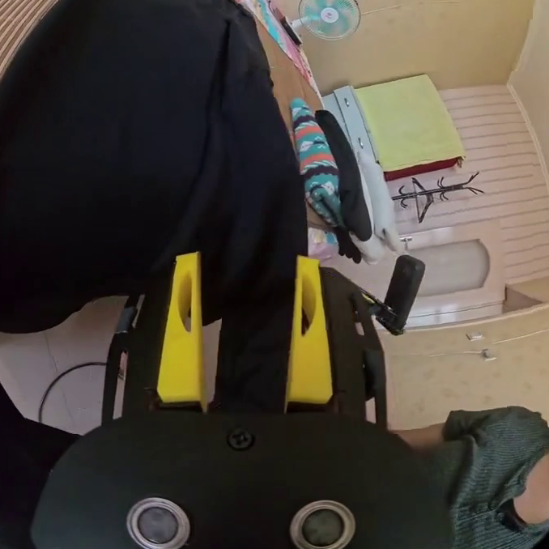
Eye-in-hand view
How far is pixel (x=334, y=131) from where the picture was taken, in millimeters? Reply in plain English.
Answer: The z-distance from the camera to pixel (x=334, y=131) is 718mm.
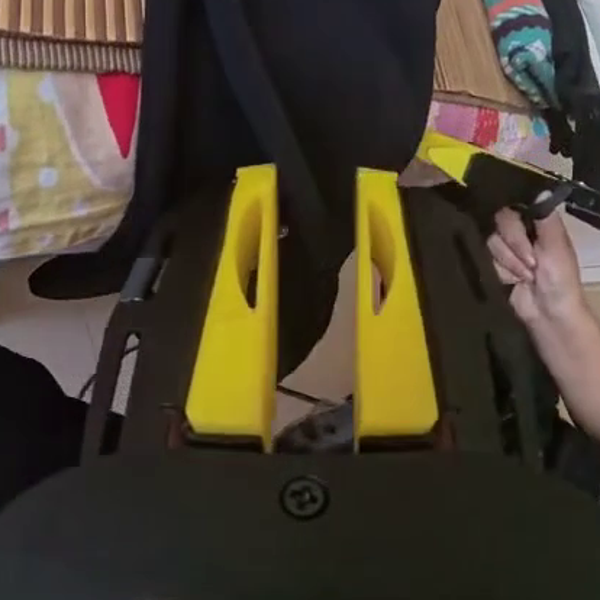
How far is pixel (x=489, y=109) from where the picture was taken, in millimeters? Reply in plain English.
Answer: The z-distance from the camera to pixel (x=489, y=109) is 571mm.
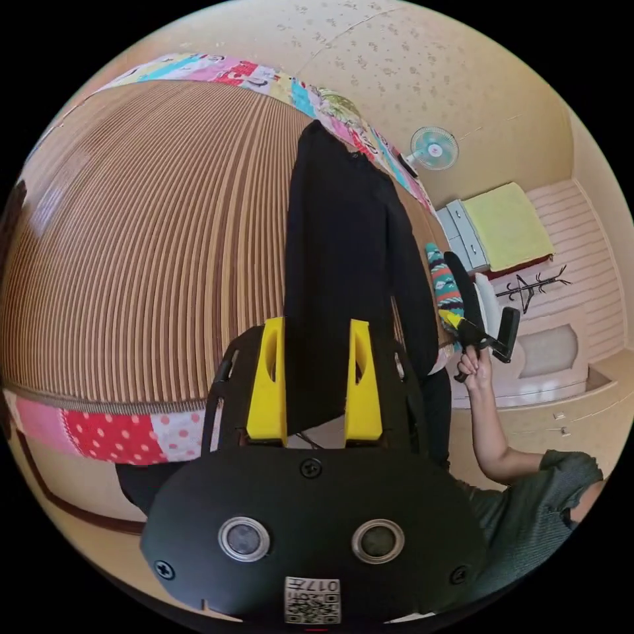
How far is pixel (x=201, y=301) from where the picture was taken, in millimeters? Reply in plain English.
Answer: The z-distance from the camera to pixel (x=201, y=301) is 199mm.
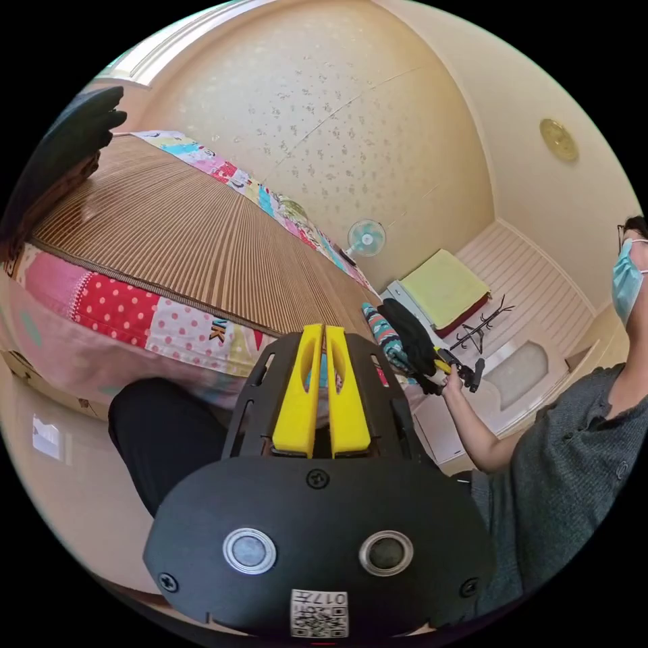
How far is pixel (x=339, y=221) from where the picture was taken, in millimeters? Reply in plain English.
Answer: The z-distance from the camera to pixel (x=339, y=221) is 2229mm.
